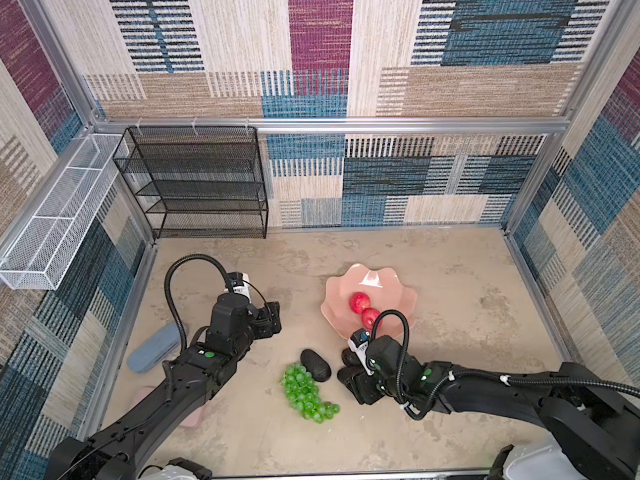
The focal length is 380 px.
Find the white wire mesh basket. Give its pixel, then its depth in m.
(37, 256), 0.718 m
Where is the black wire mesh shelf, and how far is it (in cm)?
(192, 182), 112.3 cm
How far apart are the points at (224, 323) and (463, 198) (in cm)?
90.1
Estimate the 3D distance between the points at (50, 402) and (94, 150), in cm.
59.7
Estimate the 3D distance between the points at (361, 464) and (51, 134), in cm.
98.0
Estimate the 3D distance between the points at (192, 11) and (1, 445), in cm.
90.7
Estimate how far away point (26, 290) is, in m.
0.739
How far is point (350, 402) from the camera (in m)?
0.881
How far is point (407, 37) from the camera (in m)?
0.821
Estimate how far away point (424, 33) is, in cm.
81.5
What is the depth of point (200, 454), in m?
0.814
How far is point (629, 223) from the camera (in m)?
0.794
